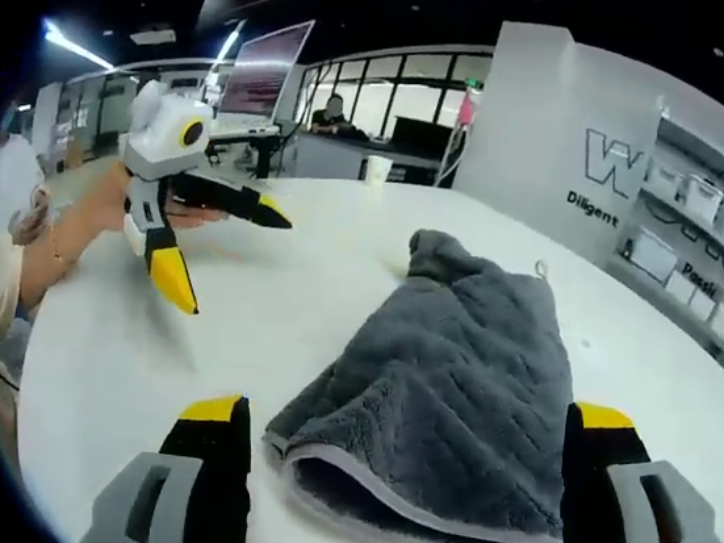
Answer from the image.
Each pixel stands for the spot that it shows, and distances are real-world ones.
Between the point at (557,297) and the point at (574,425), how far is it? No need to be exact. It's about 16 inches.
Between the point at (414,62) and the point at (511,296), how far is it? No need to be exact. It's about 182 inches.
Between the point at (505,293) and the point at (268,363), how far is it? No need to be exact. It's about 9 inches.
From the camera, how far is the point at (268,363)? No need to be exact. I'd estimate 8 inches.
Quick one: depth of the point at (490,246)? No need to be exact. About 21 inches from the camera.
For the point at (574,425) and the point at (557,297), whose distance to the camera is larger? The point at (557,297), I'd say.
